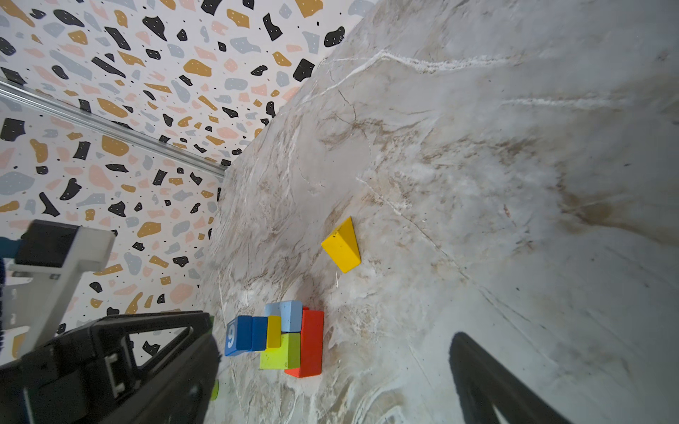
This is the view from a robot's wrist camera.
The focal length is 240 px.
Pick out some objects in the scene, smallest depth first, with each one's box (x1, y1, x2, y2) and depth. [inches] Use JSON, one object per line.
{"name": "blue block", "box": [225, 316, 253, 356], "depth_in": 9.0}
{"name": "small yellow block", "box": [260, 333, 301, 369], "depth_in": 9.3}
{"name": "blue block", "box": [250, 317, 268, 352], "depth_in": 9.7}
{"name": "small yellow block", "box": [266, 316, 282, 349], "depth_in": 9.8}
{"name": "blue block", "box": [265, 301, 302, 332], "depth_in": 9.9}
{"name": "small yellow block", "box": [321, 217, 361, 273], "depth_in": 10.1}
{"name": "red block", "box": [284, 310, 324, 378], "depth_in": 10.2}
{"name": "light blue block", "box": [265, 302, 281, 317], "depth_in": 11.0}

